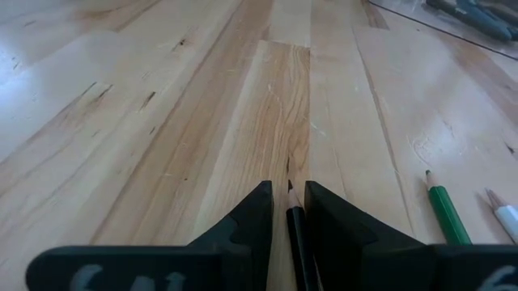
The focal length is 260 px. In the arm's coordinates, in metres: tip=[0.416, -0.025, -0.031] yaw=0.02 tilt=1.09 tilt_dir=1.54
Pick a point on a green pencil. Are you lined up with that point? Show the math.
Green pencil: at (444, 214)
Going straight down, the gripper lands at: (283, 201)
Offset right in the picture ≈ 0.073 m
Offset up in the picture ≈ -0.002 m
Picture right, in the arm's axes = (cos(yaw), sin(yaw)) = (cos(0.02), sin(0.02)) = (1.000, 0.020)
Picture up, in the arm's axes = (-sin(yaw), cos(yaw)) = (-0.020, 1.000)
Move = offset right × picture right + offset up × picture up = 0.073 × (1.000, 0.020) + (-0.002) × (-0.020, 1.000) = (0.073, -0.001) m
Goal = tip + move = (0.416, -0.025) + (0.073, -0.001) = (0.489, -0.026) m
Distance to move = √(0.073² + (-0.001)²) = 0.073 m
Lined up (within 0.02 m)? 0.073 ≥ 0.02, so no
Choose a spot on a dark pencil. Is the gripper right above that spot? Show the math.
Dark pencil: at (292, 222)
Going straight down, the gripper lands at: (283, 201)
Offset right in the picture ≈ 0.003 m
Offset up in the picture ≈ -0.010 m
Picture right, in the arm's axes = (cos(yaw), sin(yaw)) = (cos(0.02), sin(0.02)) = (1.000, 0.020)
Picture up, in the arm's axes = (-sin(yaw), cos(yaw)) = (-0.020, 1.000)
Move = offset right × picture right + offset up × picture up = 0.003 × (1.000, 0.020) + (-0.010) × (-0.020, 1.000) = (0.003, -0.010) m
Goal = tip + move = (0.416, -0.025) + (0.003, -0.010) = (0.419, -0.035) m
Distance to move = √(0.003² + (-0.010)²) = 0.010 m
Lined up (within 0.02 m)? 0.010 < 0.02, so yes
